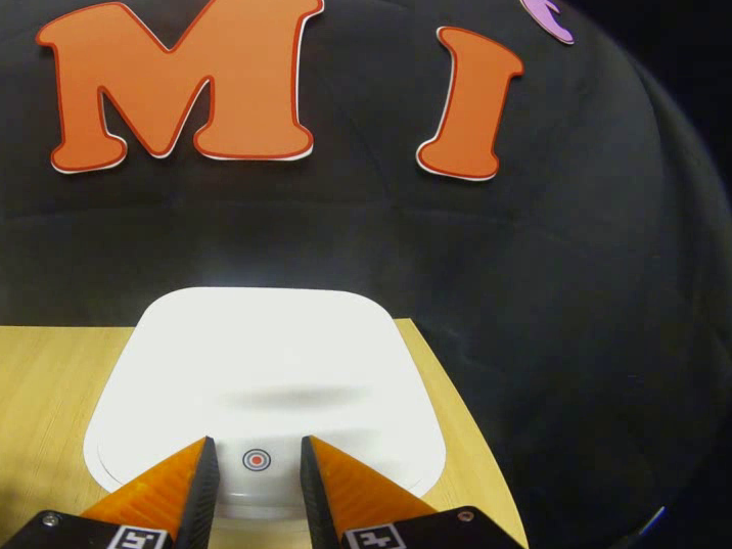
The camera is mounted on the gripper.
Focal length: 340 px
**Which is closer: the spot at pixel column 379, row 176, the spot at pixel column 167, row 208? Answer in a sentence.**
Comparing the spot at pixel column 379, row 176 and the spot at pixel column 167, row 208, the smaller distance from the camera belongs to the spot at pixel column 167, row 208.

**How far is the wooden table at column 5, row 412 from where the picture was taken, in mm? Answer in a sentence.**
The distance from the camera to the wooden table at column 5, row 412 comes out to 245 mm.

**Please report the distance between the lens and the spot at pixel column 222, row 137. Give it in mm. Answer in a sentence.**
The camera sees the spot at pixel column 222, row 137 at a depth of 354 mm.

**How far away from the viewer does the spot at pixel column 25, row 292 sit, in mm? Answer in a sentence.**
Looking through the camera, the spot at pixel column 25, row 292 is about 378 mm away.

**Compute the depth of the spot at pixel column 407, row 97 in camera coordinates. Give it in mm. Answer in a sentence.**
As far as I can tell, the spot at pixel column 407, row 97 is 389 mm from the camera.

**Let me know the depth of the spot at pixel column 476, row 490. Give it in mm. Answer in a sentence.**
The camera sees the spot at pixel column 476, row 490 at a depth of 380 mm.

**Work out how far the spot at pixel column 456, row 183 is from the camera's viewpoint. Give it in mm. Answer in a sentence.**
From the viewpoint of this photo, the spot at pixel column 456, row 183 is 498 mm away.

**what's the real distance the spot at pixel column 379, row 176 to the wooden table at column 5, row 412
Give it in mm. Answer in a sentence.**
The wooden table at column 5, row 412 lies at a distance from the spot at pixel column 379, row 176 of about 773 mm.

